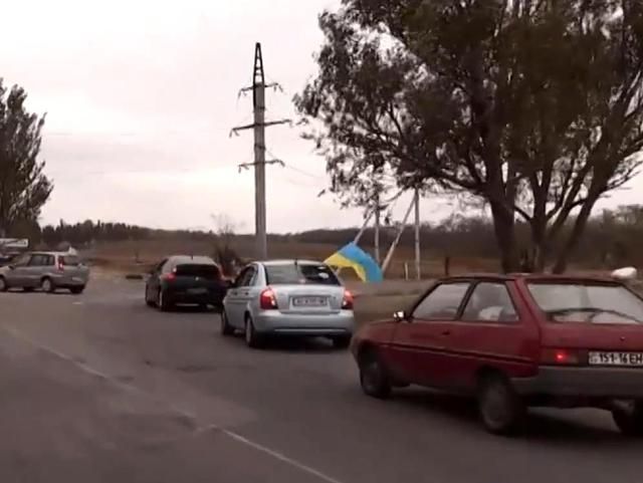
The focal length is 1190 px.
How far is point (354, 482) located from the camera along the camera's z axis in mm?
8359

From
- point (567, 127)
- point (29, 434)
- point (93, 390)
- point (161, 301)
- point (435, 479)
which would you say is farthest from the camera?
point (161, 301)

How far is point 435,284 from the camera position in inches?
480

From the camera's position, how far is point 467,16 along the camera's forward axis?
2286 cm

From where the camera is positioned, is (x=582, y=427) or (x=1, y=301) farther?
(x=1, y=301)

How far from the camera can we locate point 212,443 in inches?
395

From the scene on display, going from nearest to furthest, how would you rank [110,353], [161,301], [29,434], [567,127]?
[29,434] → [110,353] → [567,127] → [161,301]

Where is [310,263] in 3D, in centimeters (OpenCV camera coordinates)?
(-18, 38, 2014)

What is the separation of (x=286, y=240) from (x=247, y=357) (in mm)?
51149

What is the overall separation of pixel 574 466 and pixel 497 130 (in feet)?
48.7

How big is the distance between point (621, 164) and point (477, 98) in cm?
343

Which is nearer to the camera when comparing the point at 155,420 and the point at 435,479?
the point at 435,479

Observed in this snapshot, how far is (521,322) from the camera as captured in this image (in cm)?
1021

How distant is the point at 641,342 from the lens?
9984mm

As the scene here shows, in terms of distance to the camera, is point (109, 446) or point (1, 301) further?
point (1, 301)

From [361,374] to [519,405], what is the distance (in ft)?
11.3

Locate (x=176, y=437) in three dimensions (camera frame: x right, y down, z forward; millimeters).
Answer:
(-1268, 1711, 10359)

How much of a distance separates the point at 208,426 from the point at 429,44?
13.7 m

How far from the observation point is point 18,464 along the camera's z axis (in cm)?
912

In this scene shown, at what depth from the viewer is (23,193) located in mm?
72500

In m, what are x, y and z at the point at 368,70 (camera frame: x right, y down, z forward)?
(0.99, -3.62, 25.16)

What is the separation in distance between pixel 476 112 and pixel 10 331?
10.2m

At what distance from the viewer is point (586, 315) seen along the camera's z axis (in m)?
10.3
